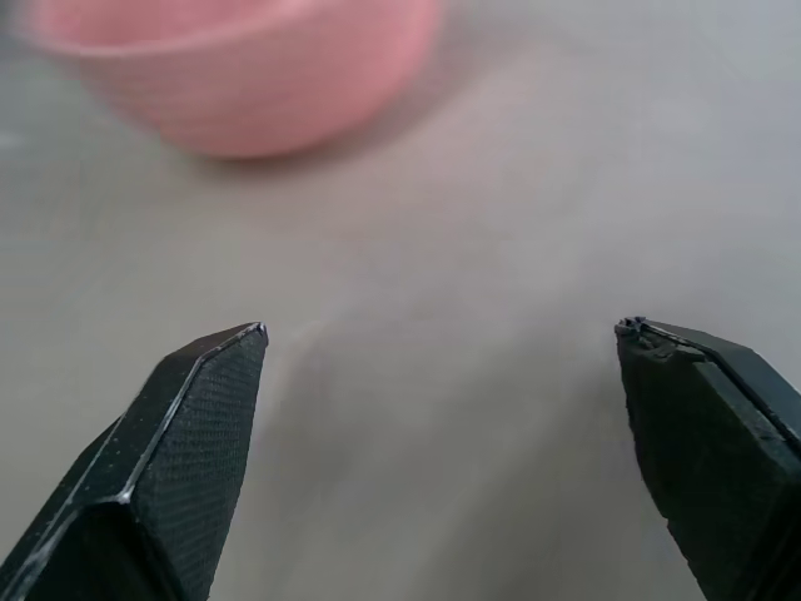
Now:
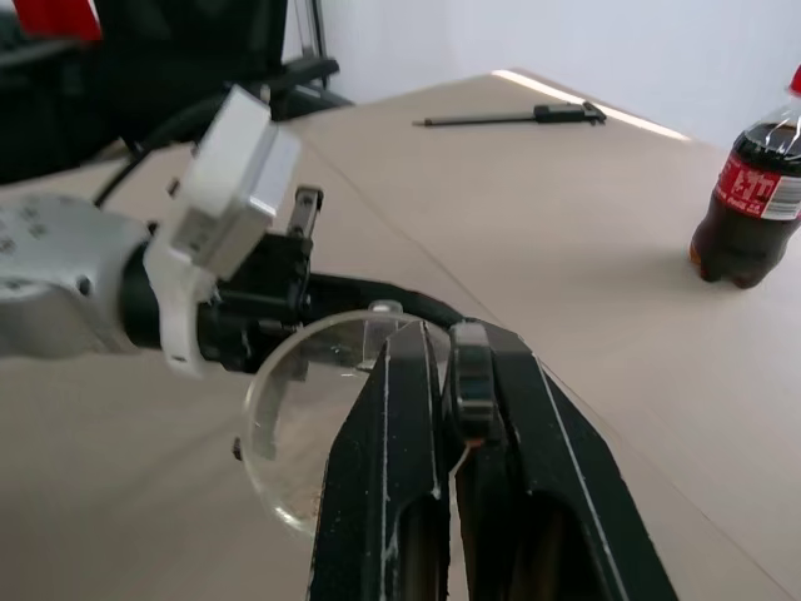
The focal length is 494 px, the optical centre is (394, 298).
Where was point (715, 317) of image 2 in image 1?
out of view
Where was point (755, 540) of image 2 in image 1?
out of view
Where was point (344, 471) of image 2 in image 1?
on the gripper
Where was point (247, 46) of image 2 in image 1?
out of view
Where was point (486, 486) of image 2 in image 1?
on the gripper
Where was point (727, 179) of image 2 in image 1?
out of view
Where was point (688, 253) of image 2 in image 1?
out of view
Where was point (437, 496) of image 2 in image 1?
on the gripper
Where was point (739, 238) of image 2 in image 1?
out of view
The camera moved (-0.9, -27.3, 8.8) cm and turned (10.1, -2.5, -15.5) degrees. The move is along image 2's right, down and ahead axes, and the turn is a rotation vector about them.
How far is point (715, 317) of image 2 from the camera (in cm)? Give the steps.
Same point in image 1: out of view, so can't triangulate
Depth by eye ≈ 34.1 cm
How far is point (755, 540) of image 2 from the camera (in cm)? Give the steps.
Same point in image 1: out of view, so can't triangulate
Depth by eye ≈ 22.7 cm
